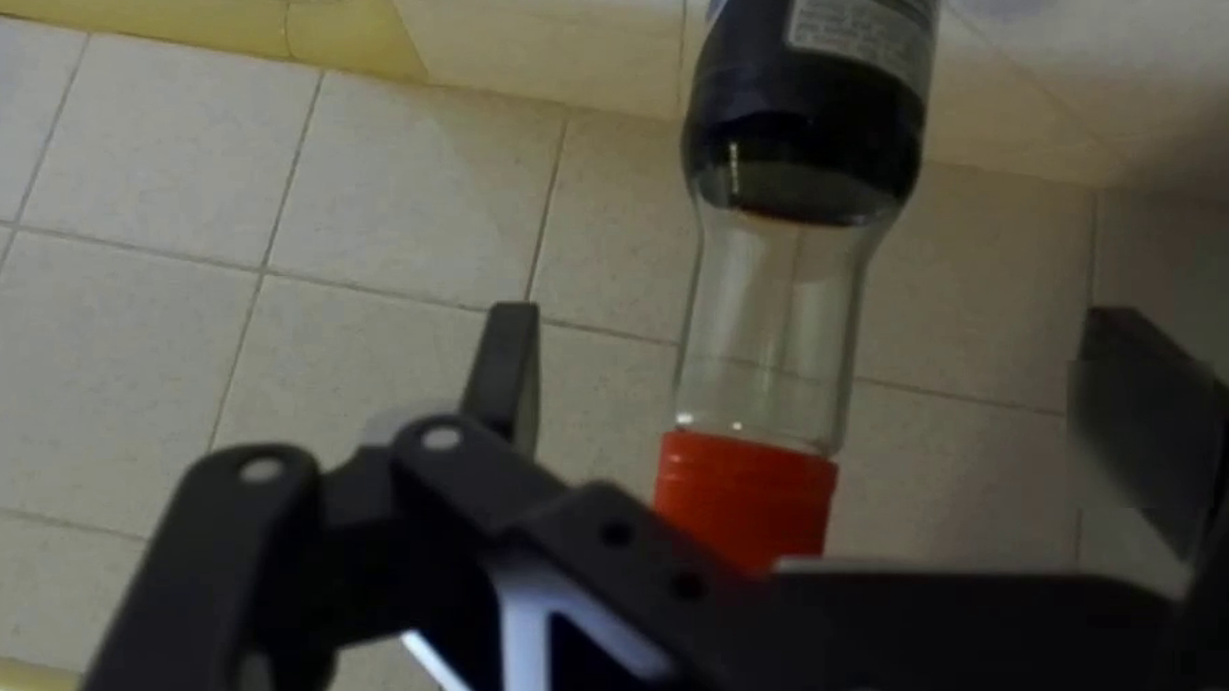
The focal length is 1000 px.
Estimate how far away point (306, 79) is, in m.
0.422
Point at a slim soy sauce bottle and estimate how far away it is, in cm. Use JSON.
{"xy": [804, 123], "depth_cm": 17.5}
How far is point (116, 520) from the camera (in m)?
0.373
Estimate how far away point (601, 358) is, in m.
0.386
